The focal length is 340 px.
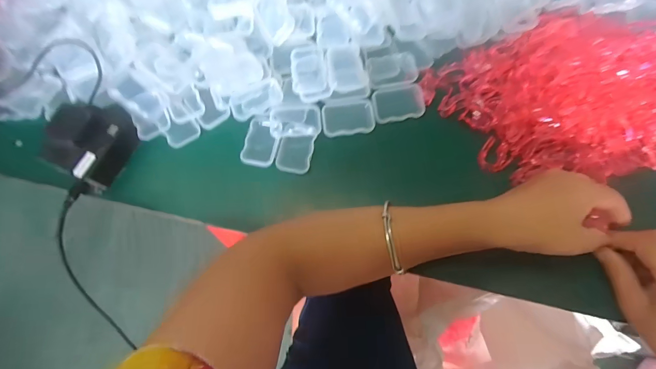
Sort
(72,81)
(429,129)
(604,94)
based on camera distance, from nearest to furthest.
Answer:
(604,94)
(72,81)
(429,129)

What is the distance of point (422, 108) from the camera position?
37.1 cm

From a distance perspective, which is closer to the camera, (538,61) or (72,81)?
(538,61)

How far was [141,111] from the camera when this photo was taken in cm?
34.6

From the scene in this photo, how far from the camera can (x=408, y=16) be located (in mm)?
372

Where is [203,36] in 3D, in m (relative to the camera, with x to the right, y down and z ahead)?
(-0.133, -0.159, 0.359)

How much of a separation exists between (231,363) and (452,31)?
391mm

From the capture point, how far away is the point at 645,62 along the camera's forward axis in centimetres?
33.7

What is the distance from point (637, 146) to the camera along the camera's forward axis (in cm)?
33.4

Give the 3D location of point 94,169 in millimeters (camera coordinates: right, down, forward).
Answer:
(-239, -16, 343)

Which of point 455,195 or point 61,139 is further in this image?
point 455,195

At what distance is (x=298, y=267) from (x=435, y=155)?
1.198ft

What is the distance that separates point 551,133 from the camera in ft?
1.10

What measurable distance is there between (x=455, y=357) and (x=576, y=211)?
2.428 feet

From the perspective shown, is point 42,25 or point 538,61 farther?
point 42,25

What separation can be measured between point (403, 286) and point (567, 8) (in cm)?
45.6

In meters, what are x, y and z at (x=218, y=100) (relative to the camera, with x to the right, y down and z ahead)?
(-0.124, -0.095, 0.377)

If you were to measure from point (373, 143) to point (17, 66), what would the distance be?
467 millimetres

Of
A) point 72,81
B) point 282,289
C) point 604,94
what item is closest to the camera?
point 282,289

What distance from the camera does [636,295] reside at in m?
0.28

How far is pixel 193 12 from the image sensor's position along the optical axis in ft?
1.26

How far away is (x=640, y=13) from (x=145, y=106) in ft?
1.91

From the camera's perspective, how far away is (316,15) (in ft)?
1.27
